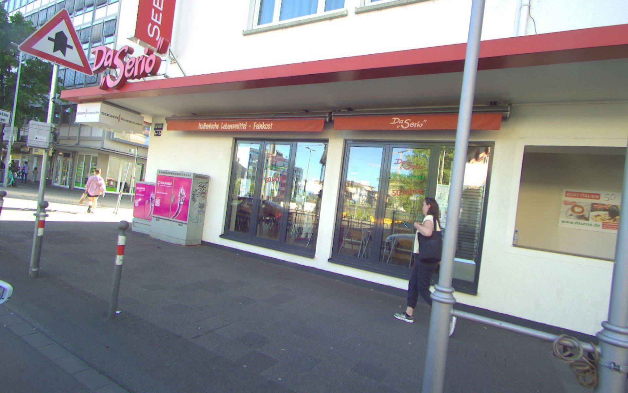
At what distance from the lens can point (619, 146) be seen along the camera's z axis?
4.41m

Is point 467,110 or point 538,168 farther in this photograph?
point 538,168

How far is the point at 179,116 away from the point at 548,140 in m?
8.43

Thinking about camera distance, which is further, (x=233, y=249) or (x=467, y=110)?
(x=233, y=249)

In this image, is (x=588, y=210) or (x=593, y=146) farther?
(x=588, y=210)

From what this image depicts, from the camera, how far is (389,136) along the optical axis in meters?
5.98

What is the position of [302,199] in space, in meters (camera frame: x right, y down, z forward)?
(-0.70, -0.31, 17.08)

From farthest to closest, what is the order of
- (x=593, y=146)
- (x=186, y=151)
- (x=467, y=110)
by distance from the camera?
(x=186, y=151), (x=593, y=146), (x=467, y=110)

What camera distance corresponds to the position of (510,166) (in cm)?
506

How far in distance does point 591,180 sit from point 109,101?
36.5 feet

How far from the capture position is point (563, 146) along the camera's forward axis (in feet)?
15.5

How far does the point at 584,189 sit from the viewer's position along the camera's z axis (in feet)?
20.3

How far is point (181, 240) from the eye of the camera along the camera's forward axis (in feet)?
25.8

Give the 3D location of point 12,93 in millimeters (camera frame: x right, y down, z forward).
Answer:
(-20896, -7428, 22271)

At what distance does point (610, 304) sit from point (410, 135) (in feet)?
12.1

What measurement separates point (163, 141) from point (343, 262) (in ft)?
21.0

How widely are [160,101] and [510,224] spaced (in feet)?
25.5

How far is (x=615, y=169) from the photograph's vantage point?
5983 mm

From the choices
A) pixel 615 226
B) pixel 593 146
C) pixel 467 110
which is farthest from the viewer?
pixel 615 226

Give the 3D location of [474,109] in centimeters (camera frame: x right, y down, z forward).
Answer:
(98, -56, 198)

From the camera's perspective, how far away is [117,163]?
1139 inches

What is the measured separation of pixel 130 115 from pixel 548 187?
10.5 m

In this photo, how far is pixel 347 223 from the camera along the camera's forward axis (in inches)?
275
